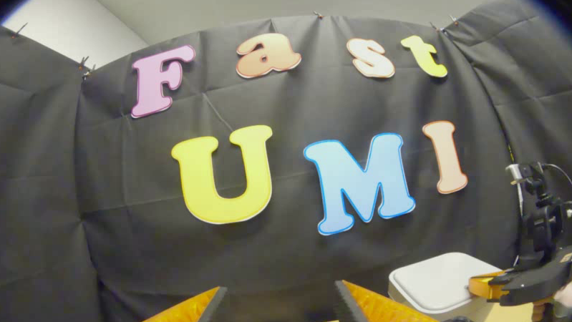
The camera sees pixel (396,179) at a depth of 67 cm.
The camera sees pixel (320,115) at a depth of 71 cm.
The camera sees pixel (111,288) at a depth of 56 cm.
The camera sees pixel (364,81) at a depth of 72 cm.
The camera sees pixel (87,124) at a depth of 70 cm.
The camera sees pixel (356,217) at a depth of 66 cm.
